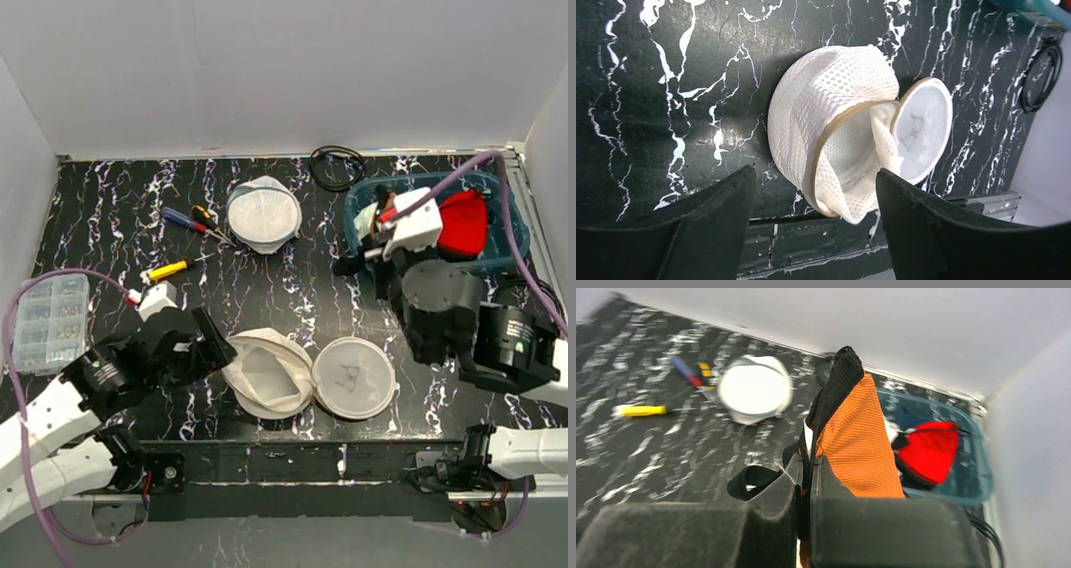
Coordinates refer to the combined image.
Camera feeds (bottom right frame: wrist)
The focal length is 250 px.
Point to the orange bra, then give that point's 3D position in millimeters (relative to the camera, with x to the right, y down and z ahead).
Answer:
(856, 439), at (19, 5, 151)

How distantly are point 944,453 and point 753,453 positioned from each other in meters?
0.414

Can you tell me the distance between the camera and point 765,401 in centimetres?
57.6

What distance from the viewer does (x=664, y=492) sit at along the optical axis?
0.472 metres

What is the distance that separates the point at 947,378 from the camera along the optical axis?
749 millimetres

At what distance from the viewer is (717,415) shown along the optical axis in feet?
1.909

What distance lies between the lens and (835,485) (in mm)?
94

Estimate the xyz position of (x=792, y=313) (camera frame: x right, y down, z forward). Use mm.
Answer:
(-88, -322, 687)

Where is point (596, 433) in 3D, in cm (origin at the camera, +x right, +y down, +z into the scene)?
(-46.3, 0.5, 51.0)

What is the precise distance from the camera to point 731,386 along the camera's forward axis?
0.583 metres

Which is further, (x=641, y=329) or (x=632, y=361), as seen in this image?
(x=641, y=329)

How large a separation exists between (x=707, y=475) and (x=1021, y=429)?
724 millimetres

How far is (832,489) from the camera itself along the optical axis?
3.53 inches

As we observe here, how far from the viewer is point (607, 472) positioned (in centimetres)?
47.2

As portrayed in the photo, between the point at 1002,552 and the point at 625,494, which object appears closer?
the point at 625,494

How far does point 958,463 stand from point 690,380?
68.6 centimetres

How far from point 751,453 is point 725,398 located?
13.4 centimetres

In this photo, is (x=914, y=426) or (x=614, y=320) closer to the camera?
(x=914, y=426)
